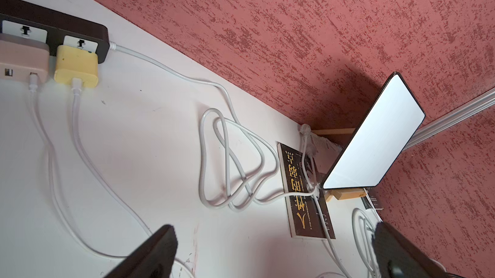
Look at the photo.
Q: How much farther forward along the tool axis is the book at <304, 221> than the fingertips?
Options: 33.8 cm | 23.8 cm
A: 23.8 cm
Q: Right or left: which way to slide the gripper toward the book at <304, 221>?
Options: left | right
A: right
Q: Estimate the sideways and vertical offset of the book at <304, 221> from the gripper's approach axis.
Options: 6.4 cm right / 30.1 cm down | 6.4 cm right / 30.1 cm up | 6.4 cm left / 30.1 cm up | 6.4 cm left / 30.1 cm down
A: 6.4 cm right / 30.1 cm down
